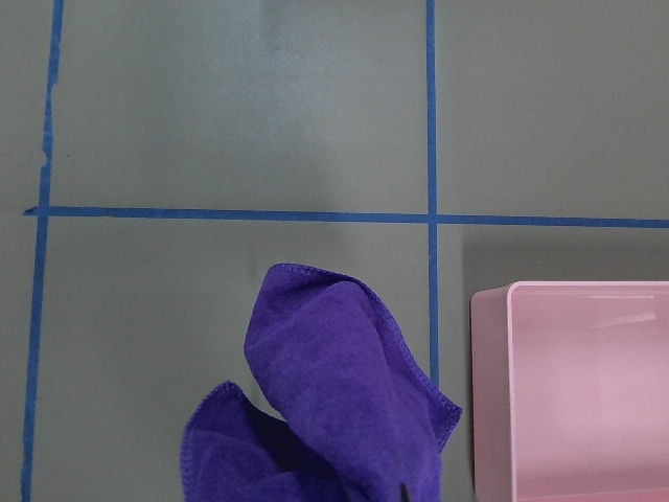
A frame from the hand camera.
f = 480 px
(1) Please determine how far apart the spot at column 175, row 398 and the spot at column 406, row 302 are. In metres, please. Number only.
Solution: 0.255
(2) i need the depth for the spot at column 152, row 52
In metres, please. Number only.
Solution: 0.507
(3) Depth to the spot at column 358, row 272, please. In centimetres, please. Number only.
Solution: 51.4
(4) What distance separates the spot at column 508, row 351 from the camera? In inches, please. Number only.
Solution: 16.8
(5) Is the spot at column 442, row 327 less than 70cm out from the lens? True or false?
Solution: true
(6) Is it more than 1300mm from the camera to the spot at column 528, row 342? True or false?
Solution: false
